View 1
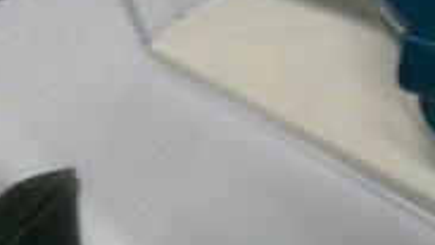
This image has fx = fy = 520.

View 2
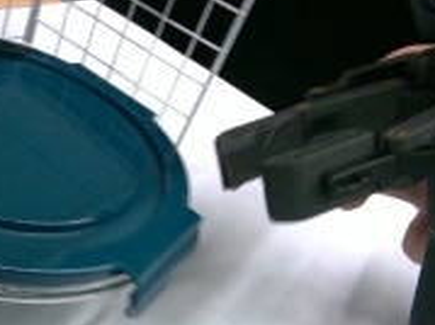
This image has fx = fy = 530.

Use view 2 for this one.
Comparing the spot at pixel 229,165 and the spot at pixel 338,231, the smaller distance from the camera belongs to the spot at pixel 229,165.
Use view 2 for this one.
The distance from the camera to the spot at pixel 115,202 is eight inches.
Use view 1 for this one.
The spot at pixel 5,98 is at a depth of thirteen inches.
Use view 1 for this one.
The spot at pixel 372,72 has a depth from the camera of ten inches.
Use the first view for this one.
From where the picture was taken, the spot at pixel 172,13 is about fourteen inches away.
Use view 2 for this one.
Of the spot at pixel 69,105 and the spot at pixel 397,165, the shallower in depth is the spot at pixel 397,165.
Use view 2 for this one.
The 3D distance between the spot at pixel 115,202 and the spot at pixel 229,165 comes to two inches.
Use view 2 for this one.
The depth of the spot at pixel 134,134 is nine inches.
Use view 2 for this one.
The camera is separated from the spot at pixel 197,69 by twenty-two inches.
